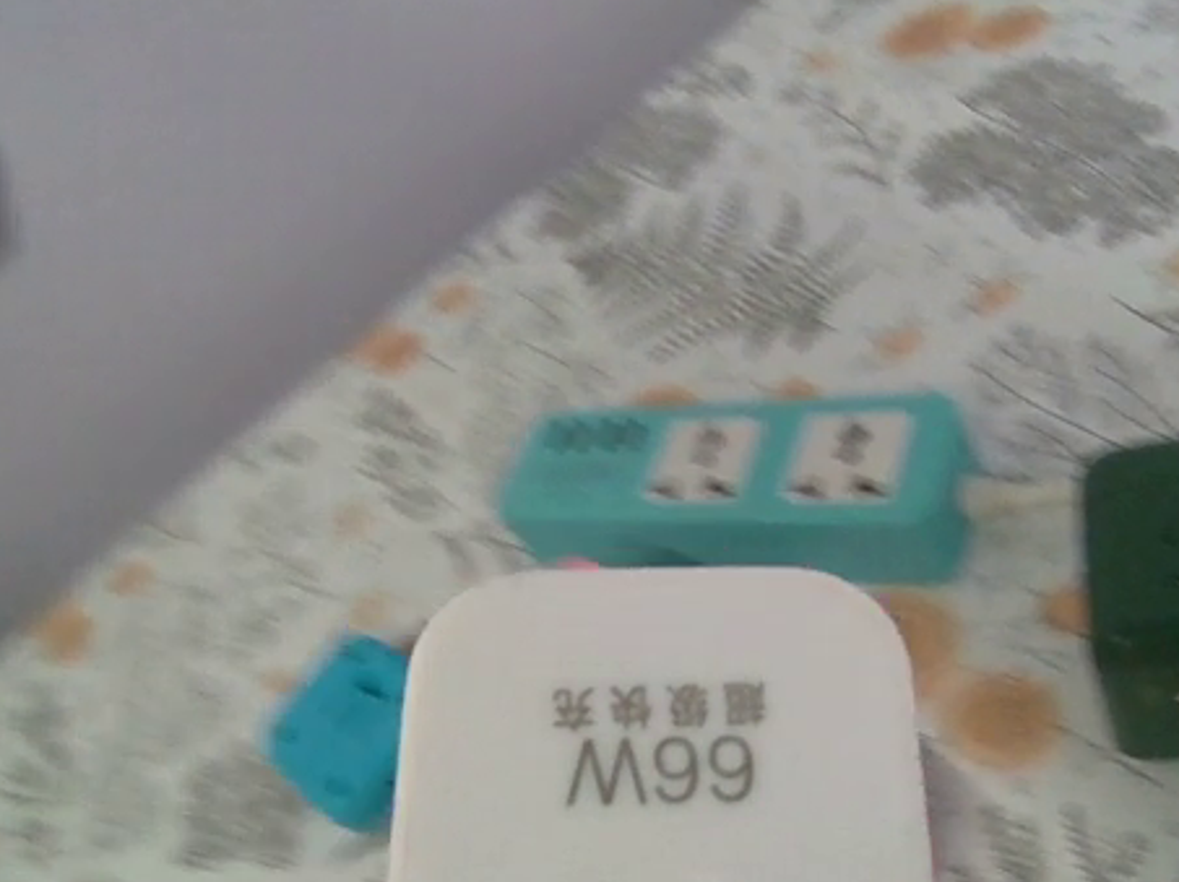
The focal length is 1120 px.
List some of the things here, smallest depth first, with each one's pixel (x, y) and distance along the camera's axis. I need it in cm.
teal power strip: [862, 487]; 32.2 cm
small blue block: [334, 740]; 38.0 cm

